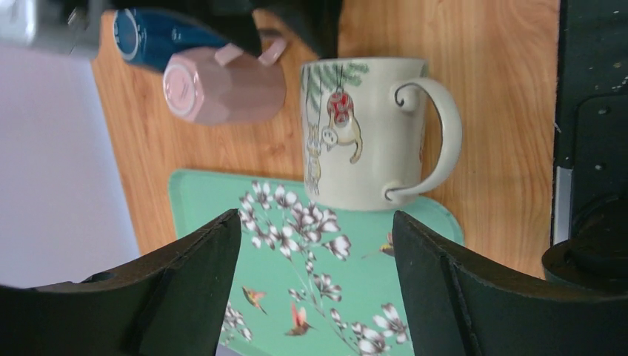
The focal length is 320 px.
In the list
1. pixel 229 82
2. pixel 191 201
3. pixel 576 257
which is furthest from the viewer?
pixel 191 201

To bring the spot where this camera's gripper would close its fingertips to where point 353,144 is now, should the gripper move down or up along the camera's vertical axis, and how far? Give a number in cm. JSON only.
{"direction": "up", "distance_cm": 4.3}

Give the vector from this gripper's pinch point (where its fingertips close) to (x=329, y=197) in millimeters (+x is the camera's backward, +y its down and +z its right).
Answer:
(-94, -5, 8)

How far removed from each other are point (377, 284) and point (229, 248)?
0.889 feet

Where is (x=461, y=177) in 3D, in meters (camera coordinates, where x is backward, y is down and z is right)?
(-0.291, -0.003, 0.129)

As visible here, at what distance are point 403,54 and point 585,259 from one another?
0.214 meters

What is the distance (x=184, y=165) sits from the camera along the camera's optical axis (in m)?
0.513

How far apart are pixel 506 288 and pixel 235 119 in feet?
1.017

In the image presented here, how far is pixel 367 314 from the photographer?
1.254ft

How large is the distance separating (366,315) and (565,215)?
9.22 inches

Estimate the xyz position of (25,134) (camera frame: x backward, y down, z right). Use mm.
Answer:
(-538, -79, -501)

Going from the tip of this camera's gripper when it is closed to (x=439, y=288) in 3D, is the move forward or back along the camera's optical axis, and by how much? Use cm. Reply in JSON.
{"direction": "back", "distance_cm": 5.5}

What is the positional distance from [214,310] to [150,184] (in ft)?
1.786

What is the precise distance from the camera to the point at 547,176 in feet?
0.836

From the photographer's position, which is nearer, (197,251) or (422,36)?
(197,251)

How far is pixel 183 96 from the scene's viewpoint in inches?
11.96

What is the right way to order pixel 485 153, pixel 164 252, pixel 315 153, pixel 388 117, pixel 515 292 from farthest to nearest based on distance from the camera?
pixel 485 153, pixel 315 153, pixel 388 117, pixel 164 252, pixel 515 292

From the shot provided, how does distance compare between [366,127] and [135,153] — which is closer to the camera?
[366,127]

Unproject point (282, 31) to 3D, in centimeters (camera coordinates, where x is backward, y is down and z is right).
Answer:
(-35.5, -16.6, -4.2)

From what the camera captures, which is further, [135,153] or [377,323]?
[135,153]

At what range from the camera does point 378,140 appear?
22.1cm

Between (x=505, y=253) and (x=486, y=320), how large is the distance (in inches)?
10.06

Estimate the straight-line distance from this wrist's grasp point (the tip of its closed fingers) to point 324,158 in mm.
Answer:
93

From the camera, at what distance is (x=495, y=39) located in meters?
0.251

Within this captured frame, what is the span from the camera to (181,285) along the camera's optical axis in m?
0.085

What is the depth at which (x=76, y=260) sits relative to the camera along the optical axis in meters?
0.602

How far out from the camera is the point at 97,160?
629 mm
